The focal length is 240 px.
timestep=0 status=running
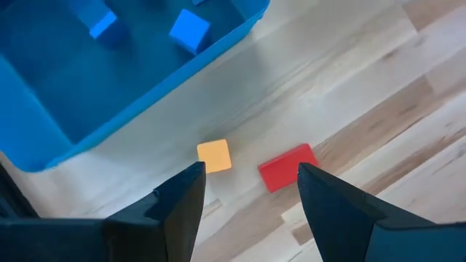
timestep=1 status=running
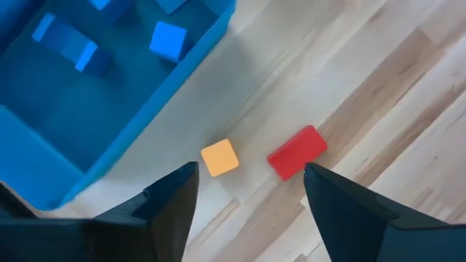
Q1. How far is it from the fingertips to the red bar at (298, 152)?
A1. roughly 14.9 cm

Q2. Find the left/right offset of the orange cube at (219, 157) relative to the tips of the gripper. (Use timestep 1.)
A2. 2.5 cm to the left

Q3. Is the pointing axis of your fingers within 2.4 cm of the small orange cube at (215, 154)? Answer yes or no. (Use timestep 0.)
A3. no

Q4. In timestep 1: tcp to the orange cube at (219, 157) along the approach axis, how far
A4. roughly 11.3 cm

